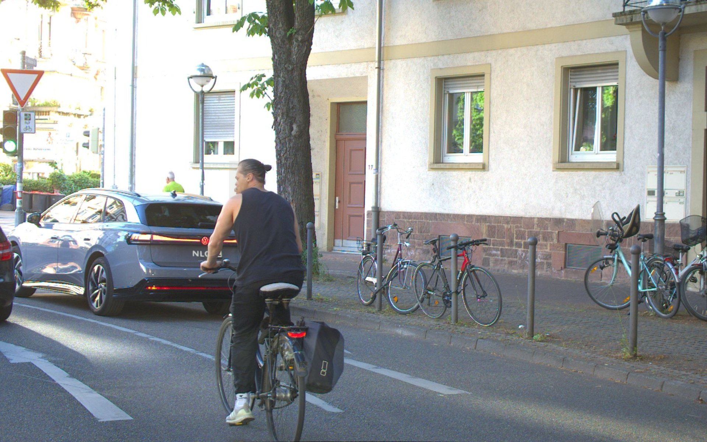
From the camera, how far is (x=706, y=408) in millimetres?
9559

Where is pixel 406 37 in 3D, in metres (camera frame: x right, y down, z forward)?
(1.03, -3.31, 23.42)

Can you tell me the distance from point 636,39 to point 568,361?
869cm

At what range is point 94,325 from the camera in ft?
46.4

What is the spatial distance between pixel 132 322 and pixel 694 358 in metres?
6.43

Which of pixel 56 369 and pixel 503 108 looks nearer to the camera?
pixel 56 369

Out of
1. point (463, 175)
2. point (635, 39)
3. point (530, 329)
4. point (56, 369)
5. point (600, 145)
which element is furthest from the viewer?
point (463, 175)

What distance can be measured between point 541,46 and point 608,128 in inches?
75.4

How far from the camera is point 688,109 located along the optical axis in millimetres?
18191

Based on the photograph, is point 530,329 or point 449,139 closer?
point 530,329

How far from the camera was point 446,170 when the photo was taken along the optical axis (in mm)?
22539

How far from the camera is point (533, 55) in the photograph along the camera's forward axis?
825 inches

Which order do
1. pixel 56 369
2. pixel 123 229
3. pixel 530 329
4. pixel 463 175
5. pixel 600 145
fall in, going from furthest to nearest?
pixel 463 175
pixel 600 145
pixel 123 229
pixel 530 329
pixel 56 369

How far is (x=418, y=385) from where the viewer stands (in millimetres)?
10269

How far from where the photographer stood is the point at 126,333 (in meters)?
13.4

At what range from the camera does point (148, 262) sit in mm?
14610

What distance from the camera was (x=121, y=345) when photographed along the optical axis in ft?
41.0

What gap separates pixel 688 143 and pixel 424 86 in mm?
6114

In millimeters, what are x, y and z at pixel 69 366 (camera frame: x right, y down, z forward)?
(-2454, 1296, 10971)

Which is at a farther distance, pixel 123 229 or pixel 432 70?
pixel 432 70

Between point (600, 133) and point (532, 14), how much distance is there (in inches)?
89.6

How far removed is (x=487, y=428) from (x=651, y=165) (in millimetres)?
11214

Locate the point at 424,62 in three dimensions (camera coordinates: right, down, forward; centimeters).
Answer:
(133, -279, 2302)
